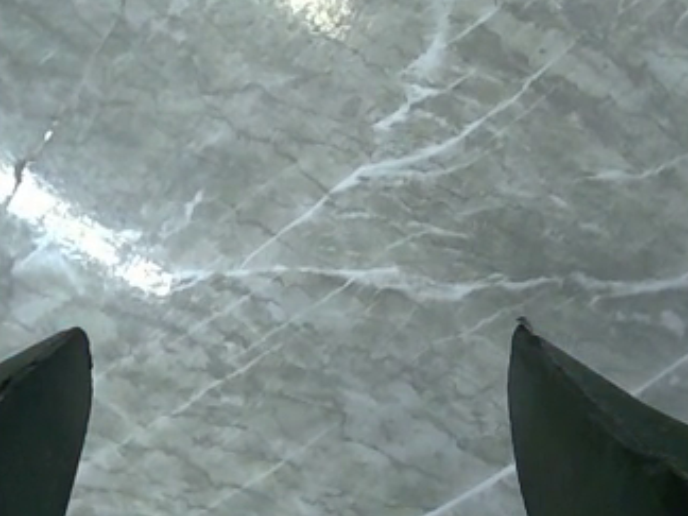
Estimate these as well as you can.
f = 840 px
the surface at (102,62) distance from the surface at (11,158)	1.8 in.
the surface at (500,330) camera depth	10.5 in.
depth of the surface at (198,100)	10.3 in.
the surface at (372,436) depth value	10.8 in.
